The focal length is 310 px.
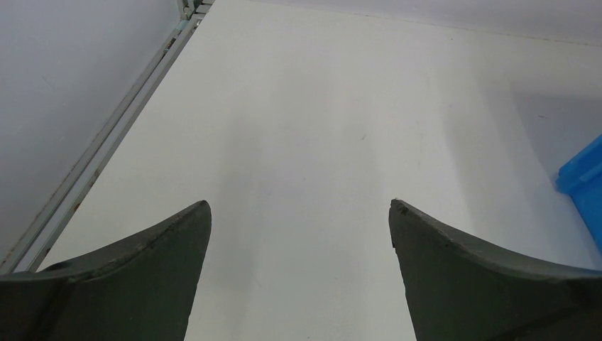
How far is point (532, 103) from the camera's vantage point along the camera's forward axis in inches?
14.37

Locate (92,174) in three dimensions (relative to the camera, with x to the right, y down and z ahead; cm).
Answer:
(-21.3, 0.3, 30.7)

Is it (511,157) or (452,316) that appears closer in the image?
(452,316)

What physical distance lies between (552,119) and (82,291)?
0.451m

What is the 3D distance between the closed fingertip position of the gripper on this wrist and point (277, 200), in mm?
123

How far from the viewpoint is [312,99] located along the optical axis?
0.347 meters

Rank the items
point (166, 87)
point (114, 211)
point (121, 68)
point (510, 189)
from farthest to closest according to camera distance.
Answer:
point (121, 68), point (166, 87), point (510, 189), point (114, 211)

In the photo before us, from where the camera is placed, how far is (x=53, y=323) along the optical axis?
0.184 feet

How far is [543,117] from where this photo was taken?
1.154 feet

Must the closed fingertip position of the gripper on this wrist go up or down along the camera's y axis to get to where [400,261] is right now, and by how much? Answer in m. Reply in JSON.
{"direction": "down", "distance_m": 0.022}

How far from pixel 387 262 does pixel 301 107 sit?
0.609 ft

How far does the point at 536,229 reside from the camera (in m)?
0.268

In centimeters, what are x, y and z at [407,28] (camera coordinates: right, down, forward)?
(15.5, -21.0, 44.5)

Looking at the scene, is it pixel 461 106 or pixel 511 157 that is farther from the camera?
pixel 461 106

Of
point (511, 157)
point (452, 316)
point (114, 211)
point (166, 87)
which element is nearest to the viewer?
point (452, 316)

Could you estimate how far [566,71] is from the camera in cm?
40.6

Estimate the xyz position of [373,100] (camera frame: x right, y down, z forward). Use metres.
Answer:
(0.082, -0.082, 0.352)

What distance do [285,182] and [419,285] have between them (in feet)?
0.595

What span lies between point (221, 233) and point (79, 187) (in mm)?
167

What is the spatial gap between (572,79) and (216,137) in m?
0.457

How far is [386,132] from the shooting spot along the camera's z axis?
1.065 feet

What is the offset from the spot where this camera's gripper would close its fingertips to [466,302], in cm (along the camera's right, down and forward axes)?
(4.6, 1.8, -6.7)

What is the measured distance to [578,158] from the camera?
0.877 ft

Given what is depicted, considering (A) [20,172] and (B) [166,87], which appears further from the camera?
(B) [166,87]

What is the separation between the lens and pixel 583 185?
0.891 ft

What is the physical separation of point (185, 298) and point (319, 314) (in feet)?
0.428

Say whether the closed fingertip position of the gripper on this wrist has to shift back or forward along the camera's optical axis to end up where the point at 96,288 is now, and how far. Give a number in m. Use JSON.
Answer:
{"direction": "back", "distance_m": 0.084}
